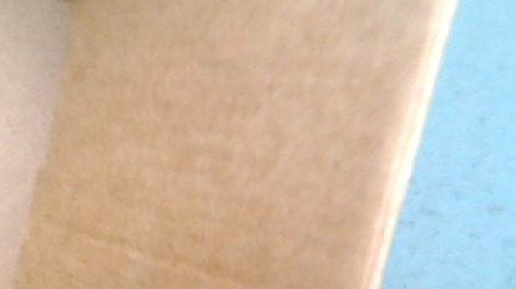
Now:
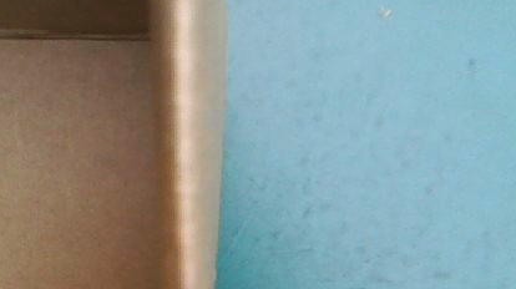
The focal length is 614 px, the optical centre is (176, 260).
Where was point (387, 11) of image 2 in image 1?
out of view
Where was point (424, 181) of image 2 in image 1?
[477, 110]
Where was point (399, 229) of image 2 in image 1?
[451, 161]
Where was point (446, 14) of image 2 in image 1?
out of view
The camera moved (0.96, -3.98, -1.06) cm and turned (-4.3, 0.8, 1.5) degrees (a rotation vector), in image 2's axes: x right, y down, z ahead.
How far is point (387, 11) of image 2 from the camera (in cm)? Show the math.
Match in image 1: out of view, so can't triangulate
Depth ≈ 20.4 cm
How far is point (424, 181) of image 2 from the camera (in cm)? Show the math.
Match in image 1: (477, 110)
Lens distortion: small
Corrected for the turn = (477, 110) rotated by (4.3, -0.8, -1.5) degrees = (468, 53)
Parallax in y = 53 - 181 = -128 px
Pixels from centre = 53 - 260 = -207 px
Depth = (focal length * move down - pixels from centre * move ahead) / parallax = (614 * (-3.98) - (-207) * (-1.06)) / (-128) = (-2443.72 - 219.42) / (-128) = -2663.14 / (-128) = 20.8 cm
